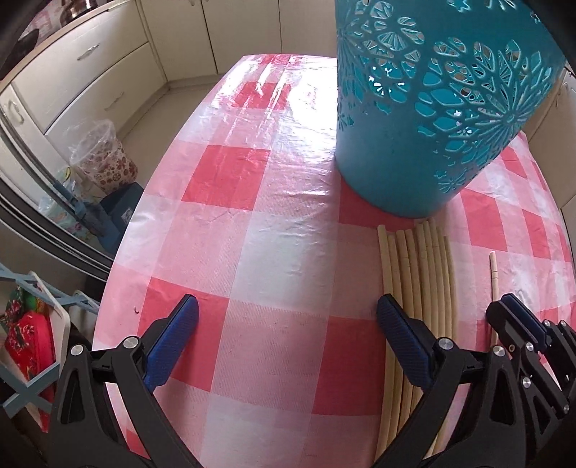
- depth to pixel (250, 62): 23.5 centimeters
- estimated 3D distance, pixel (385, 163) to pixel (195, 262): 12.2 centimeters
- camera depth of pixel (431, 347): 6.4 centimeters
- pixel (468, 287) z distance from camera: 11.3 centimeters
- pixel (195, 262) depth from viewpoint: 12.6 centimeters
